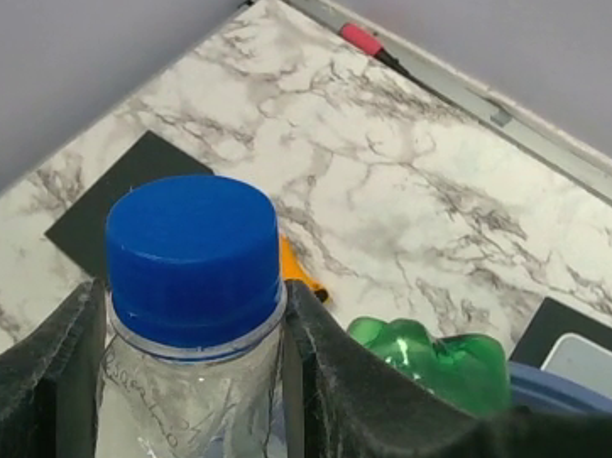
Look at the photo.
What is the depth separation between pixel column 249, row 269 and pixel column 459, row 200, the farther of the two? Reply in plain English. The gap is 522 millimeters.
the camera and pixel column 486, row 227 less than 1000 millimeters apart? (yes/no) Yes.
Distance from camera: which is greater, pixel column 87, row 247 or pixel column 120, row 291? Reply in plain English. It would be pixel column 87, row 247.
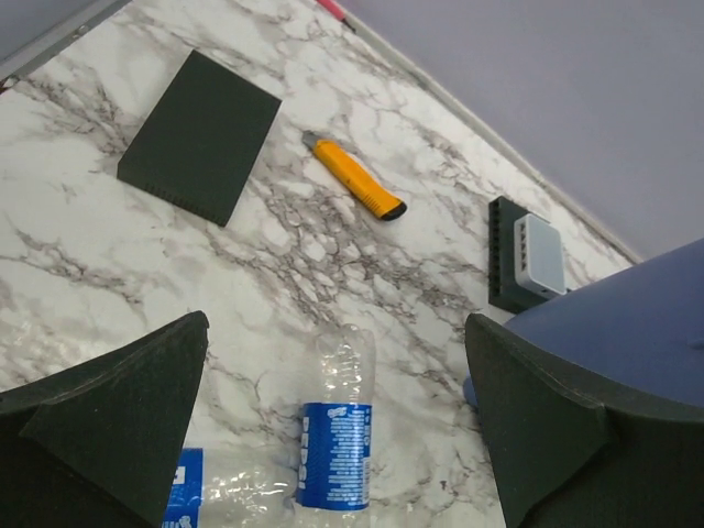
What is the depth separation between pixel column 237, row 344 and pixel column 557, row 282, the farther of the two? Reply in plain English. The gap is 182 millimeters.
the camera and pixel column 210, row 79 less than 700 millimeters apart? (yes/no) Yes.
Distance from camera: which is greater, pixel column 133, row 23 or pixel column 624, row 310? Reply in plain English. It would be pixel column 133, row 23.
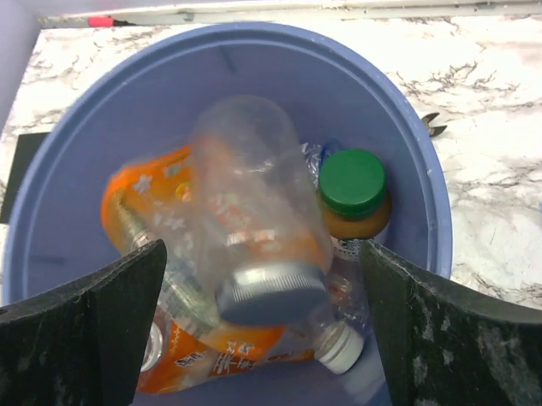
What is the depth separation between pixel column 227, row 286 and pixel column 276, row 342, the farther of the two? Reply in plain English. The gap is 37 millimeters.
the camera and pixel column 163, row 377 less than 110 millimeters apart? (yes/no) No.
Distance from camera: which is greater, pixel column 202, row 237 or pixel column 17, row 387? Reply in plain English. It would be pixel column 202, row 237.
